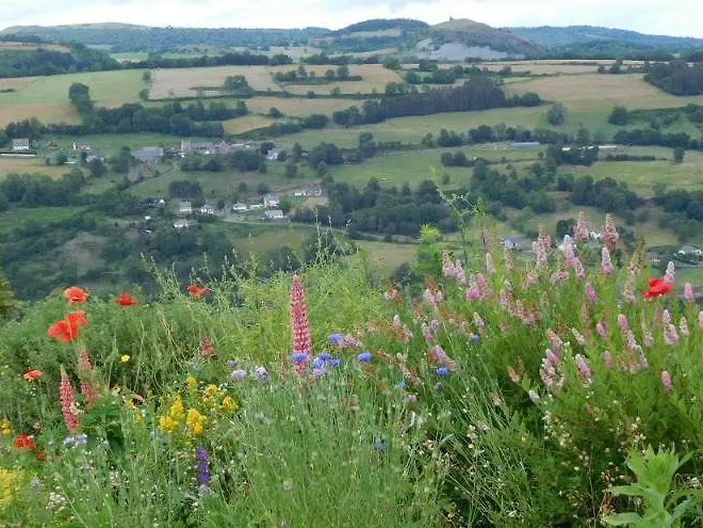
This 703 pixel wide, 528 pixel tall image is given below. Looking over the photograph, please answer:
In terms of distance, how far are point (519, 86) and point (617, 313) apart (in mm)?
37289

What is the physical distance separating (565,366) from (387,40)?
2521 inches

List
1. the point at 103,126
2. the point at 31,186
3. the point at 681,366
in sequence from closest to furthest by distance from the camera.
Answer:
the point at 681,366 < the point at 31,186 < the point at 103,126

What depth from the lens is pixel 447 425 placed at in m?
4.24

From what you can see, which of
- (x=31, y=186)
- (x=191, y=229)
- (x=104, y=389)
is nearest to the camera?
(x=104, y=389)

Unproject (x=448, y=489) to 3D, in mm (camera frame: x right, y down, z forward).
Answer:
(423, 974, 4383)

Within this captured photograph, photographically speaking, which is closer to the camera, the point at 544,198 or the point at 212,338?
the point at 212,338

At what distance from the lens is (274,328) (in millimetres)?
6796

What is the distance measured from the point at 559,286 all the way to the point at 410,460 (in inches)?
56.9

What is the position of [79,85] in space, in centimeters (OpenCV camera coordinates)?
(-1209, -788, 4562)

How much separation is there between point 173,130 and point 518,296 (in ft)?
122

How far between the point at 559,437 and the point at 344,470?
83 cm

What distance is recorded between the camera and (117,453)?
200 inches

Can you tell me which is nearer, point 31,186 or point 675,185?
point 675,185

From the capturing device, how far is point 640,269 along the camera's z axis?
4.95m

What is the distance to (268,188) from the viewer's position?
2934 centimetres

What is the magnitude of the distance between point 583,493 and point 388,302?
7.08 ft

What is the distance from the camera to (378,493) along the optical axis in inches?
148

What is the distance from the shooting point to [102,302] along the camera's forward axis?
8.06 meters

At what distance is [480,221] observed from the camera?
6540mm

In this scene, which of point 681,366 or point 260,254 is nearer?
point 681,366

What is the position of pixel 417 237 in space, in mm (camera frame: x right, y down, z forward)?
(690, -277, 10775)

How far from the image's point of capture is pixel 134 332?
7.38 meters
